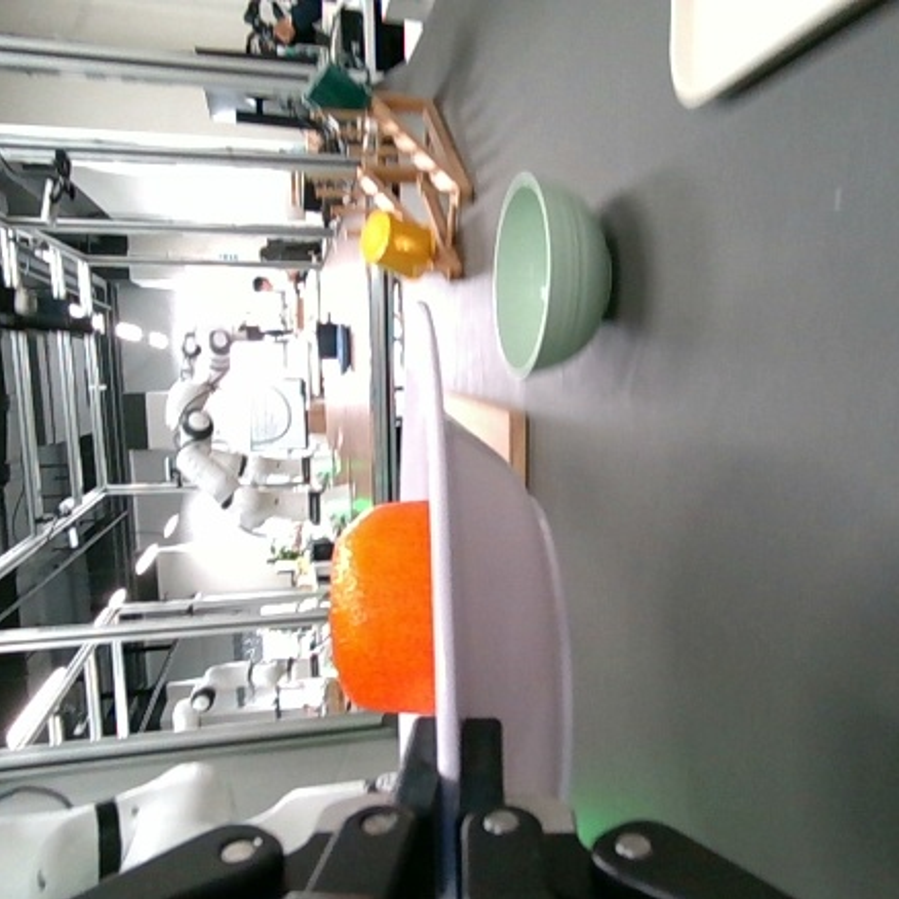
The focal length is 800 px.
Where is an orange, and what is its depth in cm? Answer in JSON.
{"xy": [380, 594], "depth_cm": 21.9}
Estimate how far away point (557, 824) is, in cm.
12.5
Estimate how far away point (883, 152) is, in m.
0.29
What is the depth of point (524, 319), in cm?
59.5
